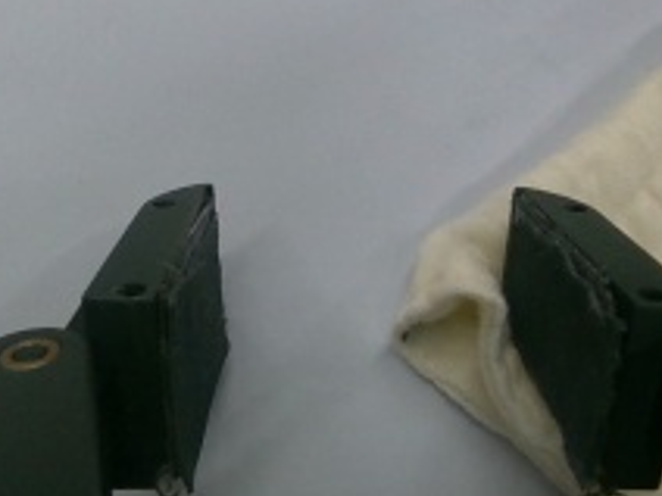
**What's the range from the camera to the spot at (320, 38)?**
14.0 cm

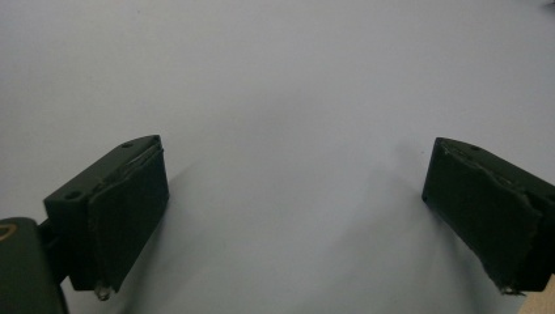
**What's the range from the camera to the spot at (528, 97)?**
12.8 cm

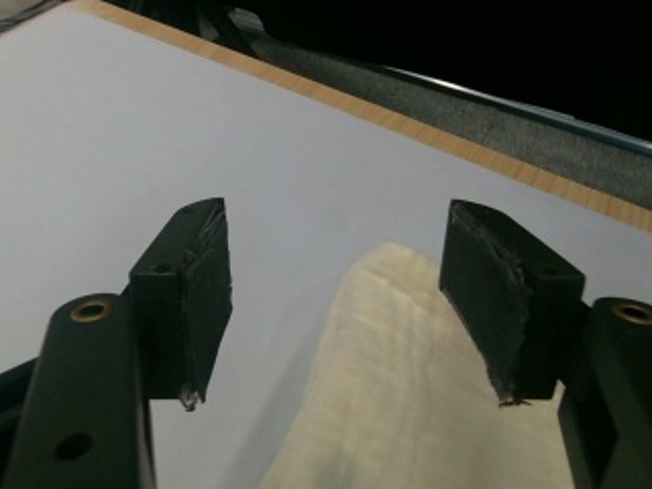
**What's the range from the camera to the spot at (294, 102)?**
25.0 cm

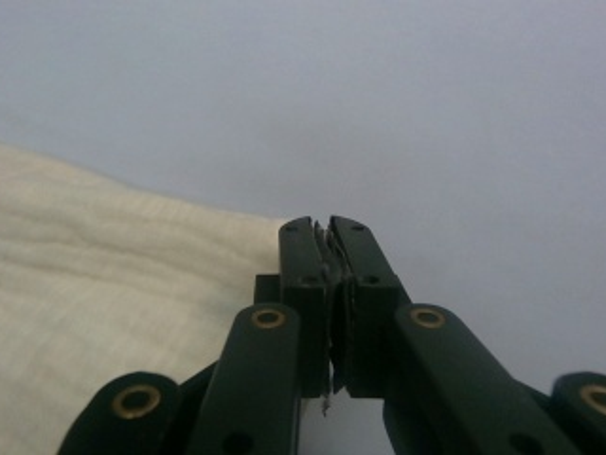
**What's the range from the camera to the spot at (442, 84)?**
19.2 cm

